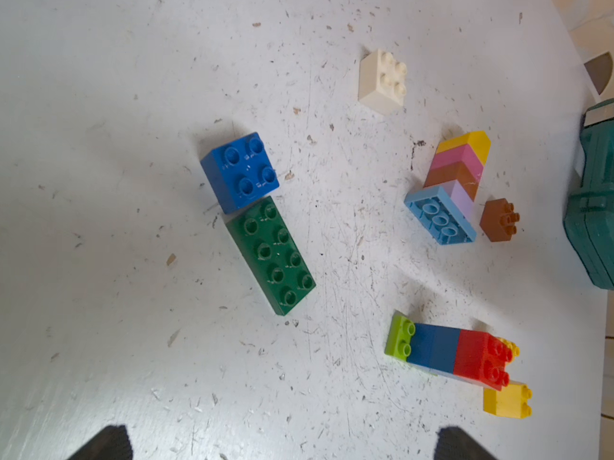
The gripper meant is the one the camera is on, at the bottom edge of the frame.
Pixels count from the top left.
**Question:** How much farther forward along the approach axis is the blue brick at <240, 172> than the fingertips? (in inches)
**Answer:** about 4.5 in

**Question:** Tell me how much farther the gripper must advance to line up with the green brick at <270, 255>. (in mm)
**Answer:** about 107 mm

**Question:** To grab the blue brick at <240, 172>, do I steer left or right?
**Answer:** left

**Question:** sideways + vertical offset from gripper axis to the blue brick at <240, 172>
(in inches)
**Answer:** 0.9 in left; 2.0 in up

